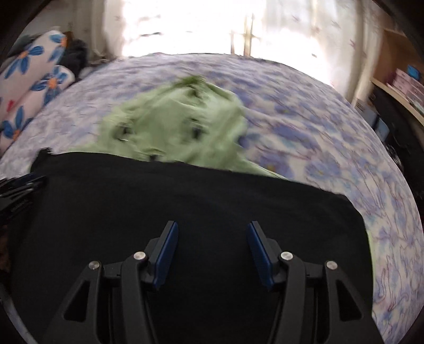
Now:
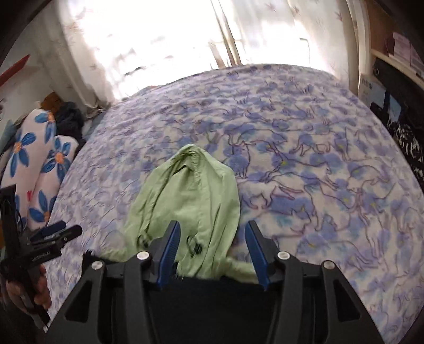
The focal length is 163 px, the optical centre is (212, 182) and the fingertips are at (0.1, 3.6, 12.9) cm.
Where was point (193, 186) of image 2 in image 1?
[197, 101]
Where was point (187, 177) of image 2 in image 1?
[191, 96]
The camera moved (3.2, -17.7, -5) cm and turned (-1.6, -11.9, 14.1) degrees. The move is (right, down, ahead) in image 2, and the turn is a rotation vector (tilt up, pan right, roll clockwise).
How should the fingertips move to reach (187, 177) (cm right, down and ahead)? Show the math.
In image 1: (191, 96)
Lens distortion: too large to triangulate
Depth ≈ 35.3 cm
Right of the camera ≈ -5.5 cm
Down from the camera ≈ -0.9 cm
Offset = (right, down, depth) - fingertips = (-5.5, -0.9, 35.3) - (0.1, 3.6, 12.9) = (-5.6, -4.5, 22.4) cm
If I closed now, would that point be between the fingertips? no
